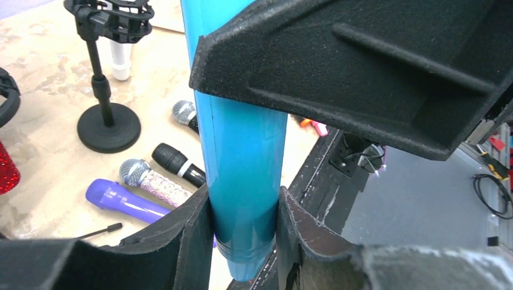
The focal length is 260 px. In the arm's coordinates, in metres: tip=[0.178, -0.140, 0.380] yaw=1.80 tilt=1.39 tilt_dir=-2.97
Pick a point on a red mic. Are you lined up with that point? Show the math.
Red mic: pixel (9, 173)
Where the gripper would land, going straight down: (246, 189)
Gap right in the picture ≈ -0.199 m
Gap up in the picture ≈ 0.053 m
Picture right, in the arm's axes = (cos(yaw), sin(yaw)) = (cos(1.80), sin(1.80)) = (-0.227, 0.974)
Picture up, in the arm's axes = (-sin(yaw), cos(yaw)) = (-0.974, -0.227)
Move = gap right × picture right + gap up × picture up = -0.199 × (-0.227, 0.974) + 0.053 × (-0.974, -0.227) = (-0.006, -0.206) m
Target = tip + move = (0.178, -0.140) + (-0.006, -0.206) = (0.172, -0.346) m
Length of the move = √((-0.006)² + (-0.206)²) = 0.206 m
Lined up (within 0.02 m)? 0.206 ≥ 0.02, so no
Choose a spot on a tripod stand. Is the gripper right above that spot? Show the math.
Tripod stand: pixel (109, 124)
Where the gripper would land, going straight down: (246, 189)
Gap right in the picture ≈ -0.180 m
Gap up in the picture ≈ 0.230 m
Picture right, in the arm's axes = (cos(yaw), sin(yaw)) = (cos(1.80), sin(1.80)) = (-0.227, 0.974)
Picture up, in the arm's axes = (-sin(yaw), cos(yaw)) = (-0.974, -0.227)
Move = gap right × picture right + gap up × picture up = -0.180 × (-0.227, 0.974) + 0.230 × (-0.974, -0.227) = (-0.183, -0.228) m
Target = tip + move = (0.178, -0.140) + (-0.183, -0.228) = (-0.005, -0.368) m
Length of the move = √((-0.183)² + (-0.228)²) = 0.292 m
Lined up (within 0.02 m)? 0.292 ≥ 0.02, so no
